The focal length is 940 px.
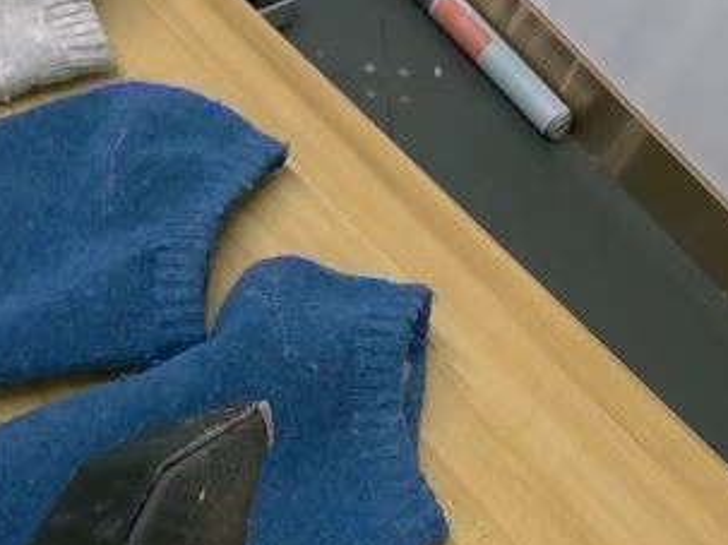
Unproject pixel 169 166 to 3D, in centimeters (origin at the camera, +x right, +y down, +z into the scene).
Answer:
(-5.8, -3.2, 30.0)

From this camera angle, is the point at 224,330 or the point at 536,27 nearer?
the point at 224,330

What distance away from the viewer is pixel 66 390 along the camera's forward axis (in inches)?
10.45

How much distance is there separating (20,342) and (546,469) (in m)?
0.147

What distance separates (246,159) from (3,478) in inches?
4.61

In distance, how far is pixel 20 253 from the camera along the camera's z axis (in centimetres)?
27.8

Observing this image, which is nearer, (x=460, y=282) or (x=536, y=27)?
(x=460, y=282)

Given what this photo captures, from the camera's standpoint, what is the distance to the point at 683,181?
1111 mm

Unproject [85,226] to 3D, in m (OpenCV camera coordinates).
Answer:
(-0.078, -0.013, 0.286)

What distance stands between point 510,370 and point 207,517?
0.207 meters

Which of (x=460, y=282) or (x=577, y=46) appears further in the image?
(x=577, y=46)

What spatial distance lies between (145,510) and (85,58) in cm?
26.4

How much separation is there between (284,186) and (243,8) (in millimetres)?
81

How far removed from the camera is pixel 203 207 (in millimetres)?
290

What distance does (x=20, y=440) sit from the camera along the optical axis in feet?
0.779

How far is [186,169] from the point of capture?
30.0 centimetres

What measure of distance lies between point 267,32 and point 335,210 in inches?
3.14

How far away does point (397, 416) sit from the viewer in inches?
10.31

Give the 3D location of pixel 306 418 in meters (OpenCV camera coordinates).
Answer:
(-0.015, 0.040, 0.261)

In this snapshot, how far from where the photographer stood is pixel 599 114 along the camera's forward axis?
1.155m

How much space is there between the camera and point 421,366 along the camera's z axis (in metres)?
0.275
